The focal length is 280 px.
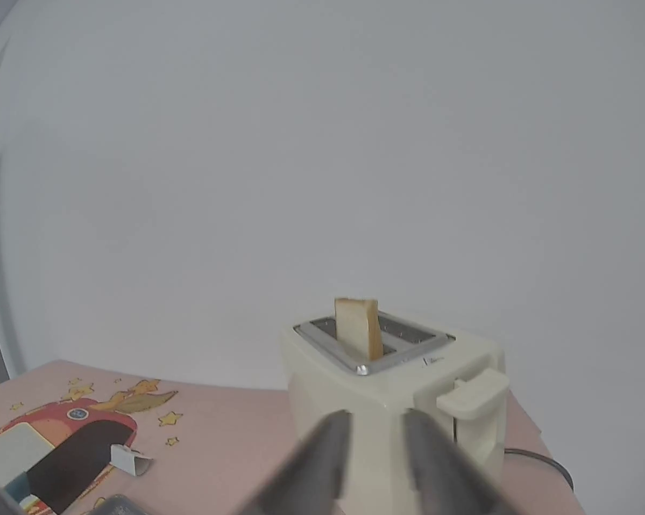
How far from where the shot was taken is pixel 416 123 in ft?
1.18

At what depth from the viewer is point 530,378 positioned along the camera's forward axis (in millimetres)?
331

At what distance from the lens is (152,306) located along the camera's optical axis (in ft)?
1.72

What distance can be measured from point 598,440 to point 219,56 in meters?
0.98

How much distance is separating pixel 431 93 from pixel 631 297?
451 mm

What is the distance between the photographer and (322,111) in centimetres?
39.8

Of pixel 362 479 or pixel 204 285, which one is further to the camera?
pixel 204 285

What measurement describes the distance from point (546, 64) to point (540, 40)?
0.160ft

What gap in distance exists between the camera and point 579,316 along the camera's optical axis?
0.988ft

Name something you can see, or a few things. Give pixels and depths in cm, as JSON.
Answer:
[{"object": "bread", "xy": [358, 326], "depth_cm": 21.6}]

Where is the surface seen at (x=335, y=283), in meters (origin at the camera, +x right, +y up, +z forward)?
(0.019, -0.039, 0.412)

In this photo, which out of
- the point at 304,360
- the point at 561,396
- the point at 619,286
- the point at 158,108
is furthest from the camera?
the point at 158,108

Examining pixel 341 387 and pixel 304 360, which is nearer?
pixel 341 387

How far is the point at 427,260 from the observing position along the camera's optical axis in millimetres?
370

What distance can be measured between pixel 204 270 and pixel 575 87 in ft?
2.24

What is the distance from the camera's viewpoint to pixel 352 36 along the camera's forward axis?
37.1 centimetres

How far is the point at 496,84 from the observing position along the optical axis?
31.8 centimetres

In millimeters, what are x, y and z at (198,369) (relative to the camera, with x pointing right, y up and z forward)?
(-245, -211, 506)
